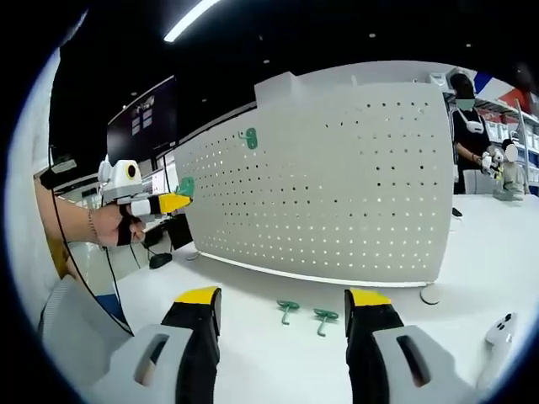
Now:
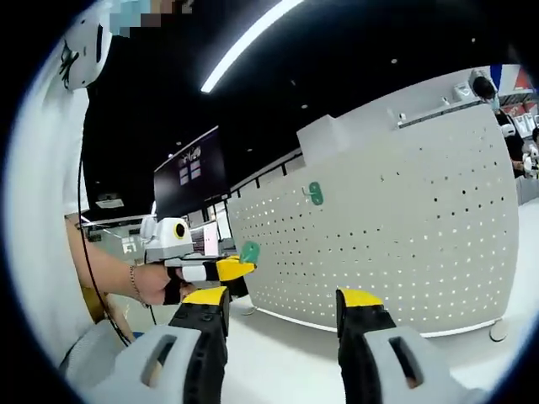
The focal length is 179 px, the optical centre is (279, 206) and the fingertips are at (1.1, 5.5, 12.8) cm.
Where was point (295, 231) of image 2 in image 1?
[232, 174]
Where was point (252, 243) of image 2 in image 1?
[189, 178]
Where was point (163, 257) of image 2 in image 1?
[116, 197]
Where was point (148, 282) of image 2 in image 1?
[104, 223]
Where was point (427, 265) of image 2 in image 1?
[364, 212]
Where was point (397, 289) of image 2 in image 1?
[334, 232]
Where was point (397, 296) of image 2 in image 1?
[335, 239]
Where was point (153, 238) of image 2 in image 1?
[109, 181]
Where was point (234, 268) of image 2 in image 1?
[173, 202]
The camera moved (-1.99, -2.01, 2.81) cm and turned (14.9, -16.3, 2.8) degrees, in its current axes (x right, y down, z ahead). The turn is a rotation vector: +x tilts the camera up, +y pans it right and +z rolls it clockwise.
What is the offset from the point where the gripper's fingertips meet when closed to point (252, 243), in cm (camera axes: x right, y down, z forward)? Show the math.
Same point in image 1: (189, 178)
Lens distortion: too large to triangulate
Depth by eye: about 23.9 cm
Right of the camera = (x - centre x) * depth / focal length = (252 - 279) * 23.9 / 179 = -3.6 cm
Down from the camera = (y - centre y) * depth / focal length = (243 - 206) * 23.9 / 179 = 4.9 cm
Offset = (right, down, depth) - fingertips = (-3.6, 4.9, 23.9) - (1.1, 5.5, 12.8) = (-4.7, -0.6, 11.1) cm
Would closing now pinch that exact spot? no
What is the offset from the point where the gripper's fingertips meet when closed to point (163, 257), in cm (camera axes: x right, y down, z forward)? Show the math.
Same point in image 1: (116, 197)
Lens distortion: too large to triangulate
Depth by eye: about 21.2 cm
Right of the camera: about -16.8 cm
Down from the camera: about 7.5 cm
Offset = (right, down, depth) - fingertips = (-16.8, 7.5, 21.2) - (1.1, 5.5, 12.8) = (-17.9, 2.0, 8.4) cm
Would closing now pinch that exact spot? no
